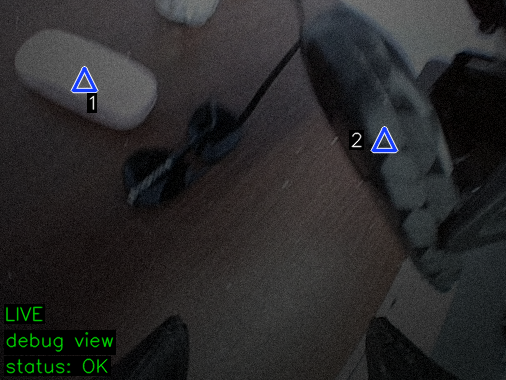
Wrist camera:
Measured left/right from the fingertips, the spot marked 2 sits 27 millimeters right.
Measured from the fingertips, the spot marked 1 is 248 millimeters away.
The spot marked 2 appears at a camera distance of 68 millimeters.
